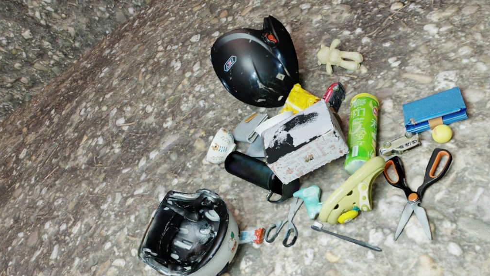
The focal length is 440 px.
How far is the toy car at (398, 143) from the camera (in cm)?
100.1
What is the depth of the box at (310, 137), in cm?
107.1
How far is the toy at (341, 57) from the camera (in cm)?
130.8
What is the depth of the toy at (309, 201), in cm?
104.4
